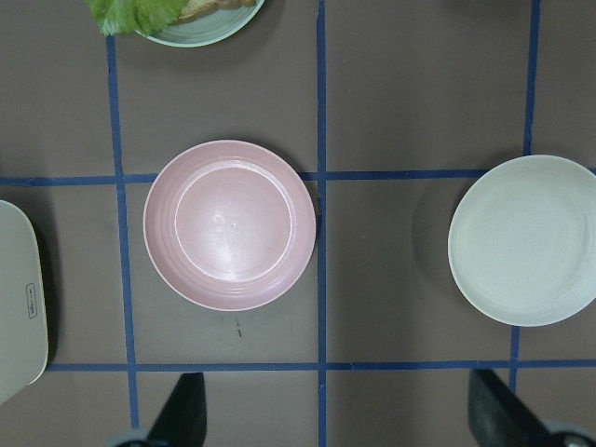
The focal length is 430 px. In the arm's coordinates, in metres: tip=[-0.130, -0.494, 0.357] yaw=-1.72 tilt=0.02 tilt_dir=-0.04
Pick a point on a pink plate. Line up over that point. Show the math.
Pink plate: pixel (230, 225)
Spot straight below the gripper: (314, 246)
Gap right in the picture: about -0.101 m
Gap up in the picture: about 0.025 m
Picture right, in the arm's axes = (cos(yaw), sin(yaw)) = (cos(-1.72), sin(-1.72)) = (-0.149, -0.989)
Picture up, in the arm's axes = (-sin(yaw), cos(yaw)) = (0.989, -0.149)
Move = gap right * picture right + gap up * picture up = -0.101 * (-0.149, -0.989) + 0.025 * (0.989, -0.149) = (0.040, 0.096) m
New position = tip + move = (-0.130, -0.494) + (0.040, 0.096) = (-0.090, -0.398) m
Distance to move = sqrt(0.040^2 + 0.096^2) = 0.104 m
Lined up to begin with (within 0.02 m)? 0.104 >= 0.02, so no
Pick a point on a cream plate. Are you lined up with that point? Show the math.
Cream plate: pixel (526, 238)
Spot straight below the gripper: (314, 246)
Gap right in the picture: about 0.255 m
Gap up in the picture: about 0.004 m
Picture right, in the arm's axes = (cos(yaw), sin(yaw)) = (cos(-1.72), sin(-1.72)) = (-0.149, -0.989)
Picture up, in the arm's axes = (-sin(yaw), cos(yaw)) = (0.989, -0.149)
Move = gap right * picture right + gap up * picture up = 0.255 * (-0.149, -0.989) + 0.004 * (0.989, -0.149) = (-0.034, -0.253) m
New position = tip + move = (-0.130, -0.494) + (-0.034, -0.253) = (-0.164, -0.747) m
Distance to move = sqrt((-0.034)^2 + (-0.253)^2) = 0.255 m
Lined up (within 0.02 m)? 0.255 >= 0.02, so no
